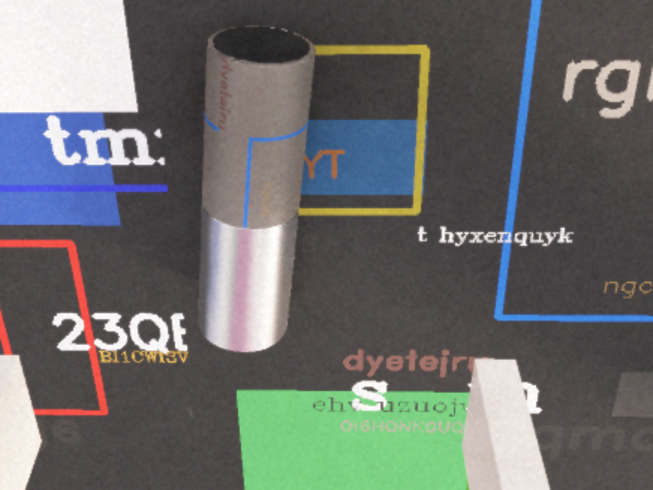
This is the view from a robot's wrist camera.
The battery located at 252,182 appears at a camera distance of 0.166 m.
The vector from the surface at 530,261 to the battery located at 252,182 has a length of 0.074 m.
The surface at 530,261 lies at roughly 0.201 m from the camera.
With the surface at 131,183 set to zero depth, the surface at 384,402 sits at 0.038 m.
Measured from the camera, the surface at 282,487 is 0.249 m away.
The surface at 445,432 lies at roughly 0.234 m from the camera.
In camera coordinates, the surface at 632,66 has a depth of 0.173 m.
